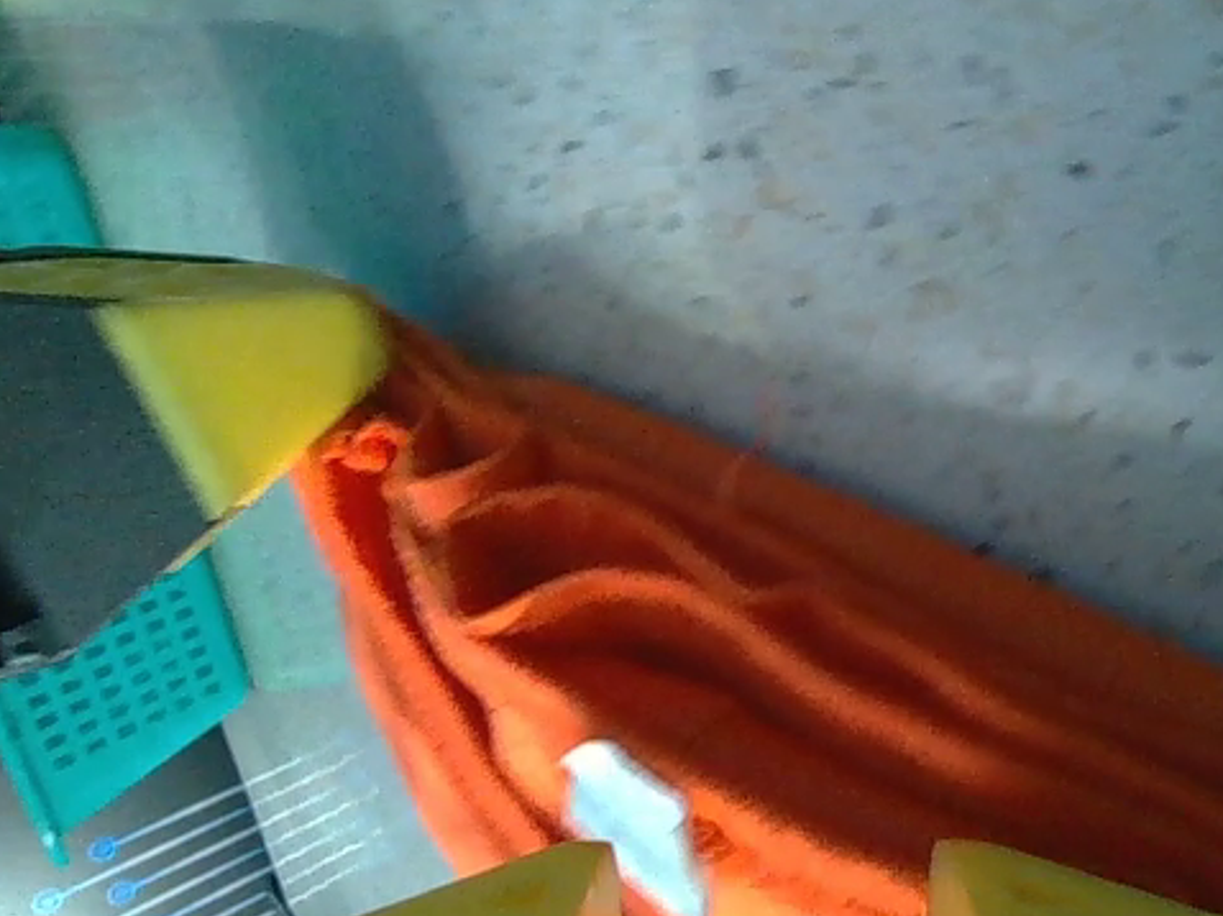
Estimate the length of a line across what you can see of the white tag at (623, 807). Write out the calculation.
Real size ≈ 2.4 cm
Opposite edges: (567, 754), (702, 883)
Apparent size = √((702 − 567)² + (883 − 754)²) = 187 px
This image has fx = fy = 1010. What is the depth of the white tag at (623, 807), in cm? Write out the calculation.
Depth = focal length × real size ÷ apparent size = 1010 × 2.4 ÷ 187 = 13.0 cm
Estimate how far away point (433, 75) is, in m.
0.179
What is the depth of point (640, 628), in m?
0.132
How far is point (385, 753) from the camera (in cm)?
36.3
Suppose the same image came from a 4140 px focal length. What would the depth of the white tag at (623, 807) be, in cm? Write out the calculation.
Depth = focal length × real size ÷ apparent size = 4140 × 2.4 ÷ 187 = 53.1 cm
